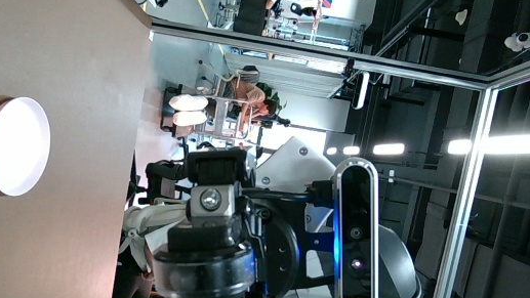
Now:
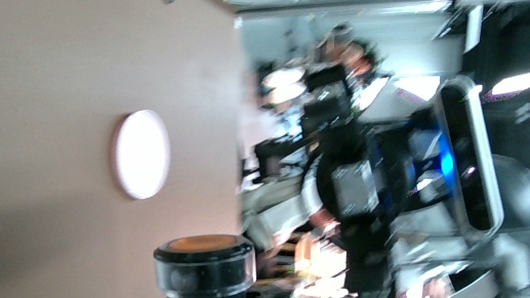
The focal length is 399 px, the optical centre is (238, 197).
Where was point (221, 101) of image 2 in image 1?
[121, 110]
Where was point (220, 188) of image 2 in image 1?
[105, 200]
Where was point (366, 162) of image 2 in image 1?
moved
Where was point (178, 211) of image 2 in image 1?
[53, 217]
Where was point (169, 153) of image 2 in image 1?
[52, 151]
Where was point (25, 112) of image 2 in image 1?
out of view
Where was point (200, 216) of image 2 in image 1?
[77, 226]
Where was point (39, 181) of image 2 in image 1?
out of view
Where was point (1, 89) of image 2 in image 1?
out of view
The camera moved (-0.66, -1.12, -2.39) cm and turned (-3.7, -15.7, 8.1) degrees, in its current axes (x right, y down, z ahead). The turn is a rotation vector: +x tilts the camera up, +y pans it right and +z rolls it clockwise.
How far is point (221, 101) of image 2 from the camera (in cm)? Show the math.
Same point in image 1: (121, 110)
Lens distortion: small
With the camera's turn undone = (121, 110) rotated by (3.7, 15.7, -8.1) degrees = (220, 96)
Shift in y = 96 - 101 = -5 px, too small to triangulate
Depth ≈ 128.3 cm
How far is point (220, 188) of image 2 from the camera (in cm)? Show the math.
Same point in image 1: (105, 200)
Lens distortion: small
With the camera's turn undone = (105, 200) rotated by (3.7, 15.7, -8.1) degrees = (218, 185)
Shift in y = 185 - 188 = -3 px, too small to triangulate
Depth ≈ 133.1 cm
